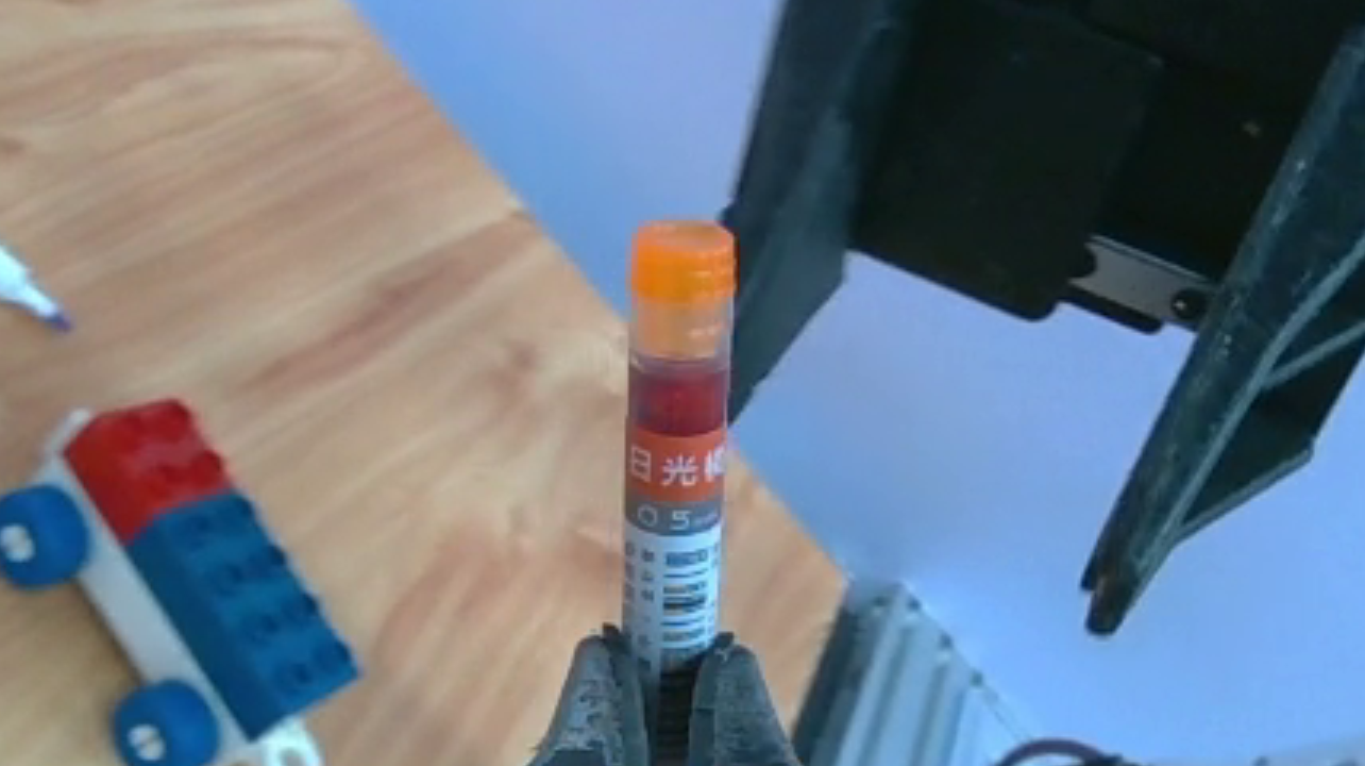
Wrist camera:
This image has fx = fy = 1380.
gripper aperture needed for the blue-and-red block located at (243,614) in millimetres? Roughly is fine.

My estimate is 34 mm.

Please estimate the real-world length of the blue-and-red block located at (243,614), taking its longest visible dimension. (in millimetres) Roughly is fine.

It measures roughly 93 mm.

